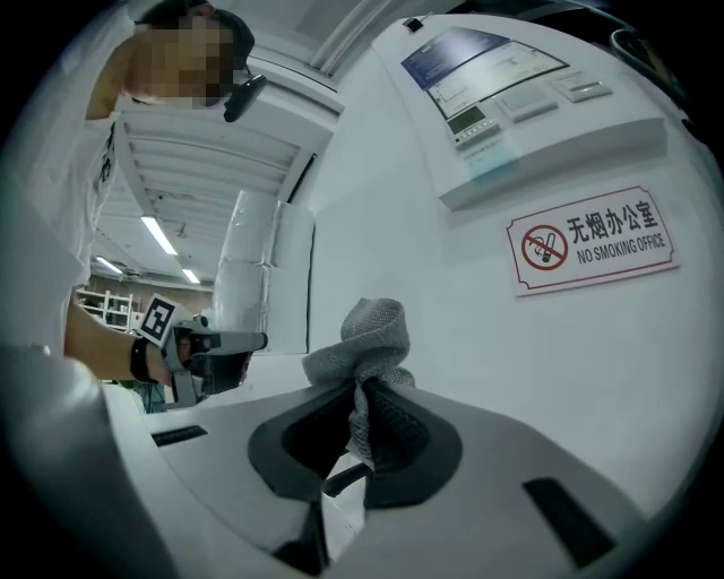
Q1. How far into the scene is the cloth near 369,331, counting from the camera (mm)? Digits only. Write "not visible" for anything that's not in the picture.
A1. 102

